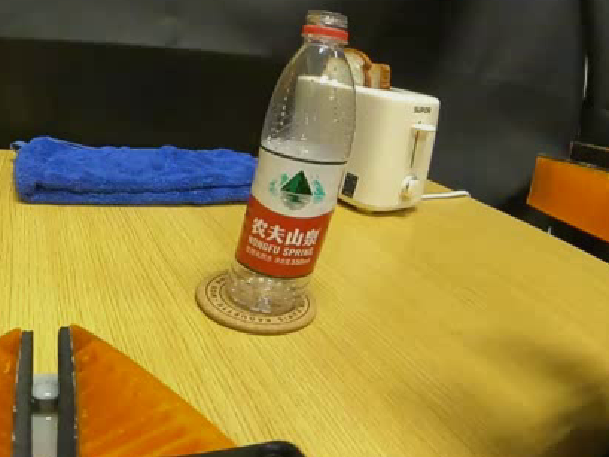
Query: Estimate, in the real 3D scene, the distance from the spot at x=87, y=398 to the spot at x=286, y=304.
(a) 8.7 cm
(b) 38.2 cm
(c) 23.3 cm
(d) 14.2 cm
Result: (c) 23.3 cm
Query: How much deeper does the spot at x=17, y=57 sit in the image than the spot at x=87, y=398?
(a) 38.7 cm
(b) 79.7 cm
(c) 338.2 cm
(d) 164.2 cm
Result: (a) 38.7 cm
Query: 40 cm — is the spot at x=291, y=405 closer than that to the camera?
(a) Yes
(b) No
Result: (a) Yes
Query: How much distance separates the camera from the spot at x=277, y=319?
(a) 31.9 cm
(b) 16.9 cm
Result: (a) 31.9 cm
Query: How distant is the spot at x=277, y=319 from the spot at x=291, y=405?
(a) 5.8 cm
(b) 8.6 cm
Result: (b) 8.6 cm
